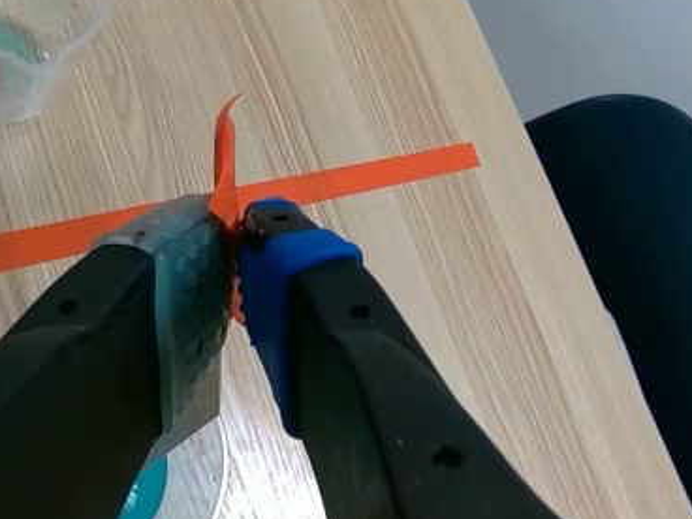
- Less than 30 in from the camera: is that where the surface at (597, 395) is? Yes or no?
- yes
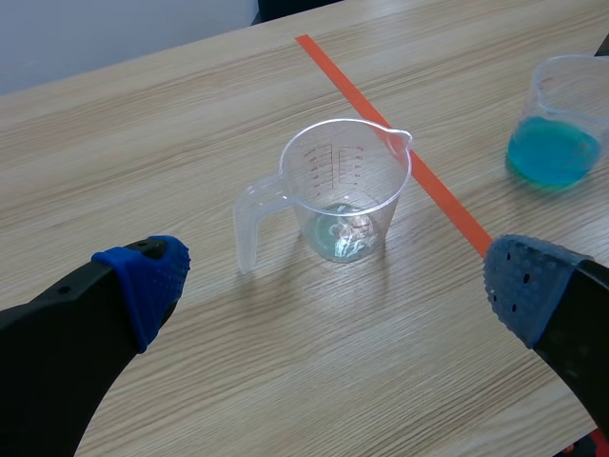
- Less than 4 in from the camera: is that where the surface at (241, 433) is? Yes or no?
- no
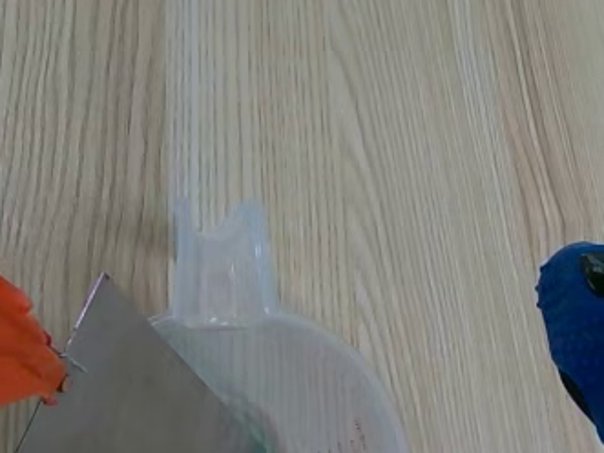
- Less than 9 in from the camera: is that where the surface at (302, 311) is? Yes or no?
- no
